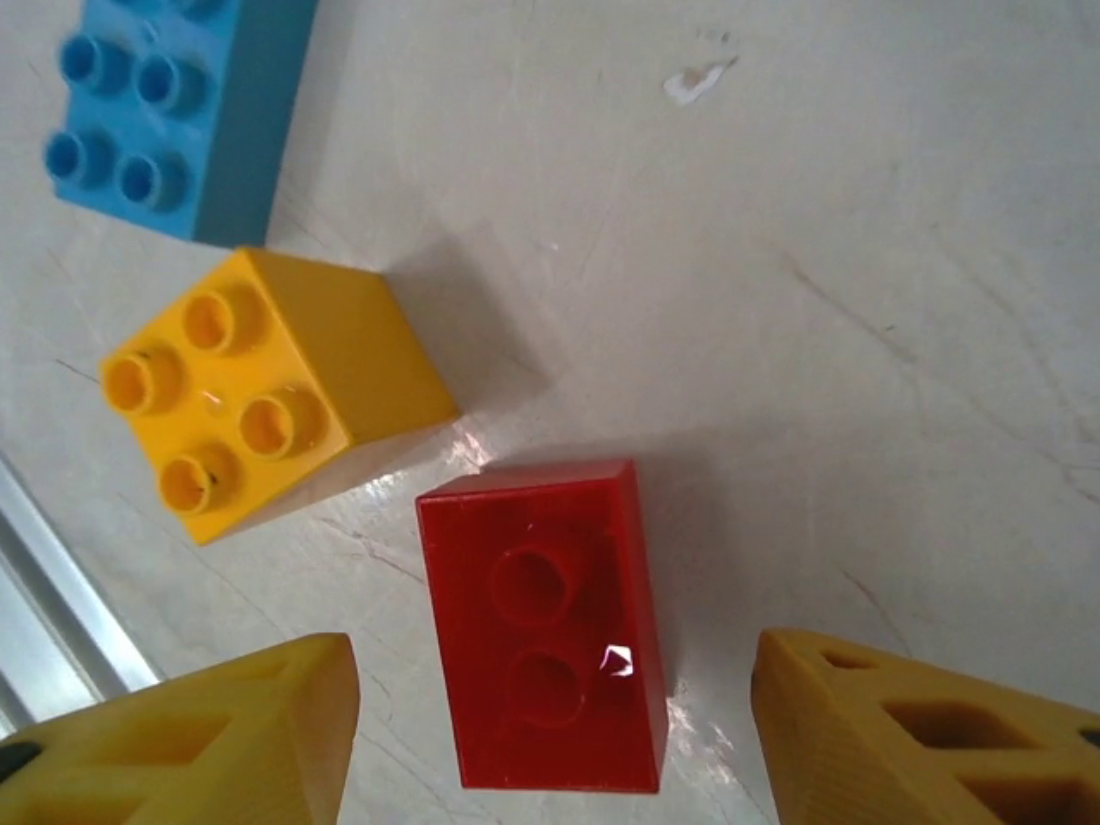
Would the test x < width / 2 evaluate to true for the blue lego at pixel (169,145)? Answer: yes
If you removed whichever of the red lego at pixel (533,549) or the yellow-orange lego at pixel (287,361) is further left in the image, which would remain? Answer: the red lego
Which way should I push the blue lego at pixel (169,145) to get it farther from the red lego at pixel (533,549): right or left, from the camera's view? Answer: left
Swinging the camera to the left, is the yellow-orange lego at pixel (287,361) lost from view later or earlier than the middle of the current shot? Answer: later
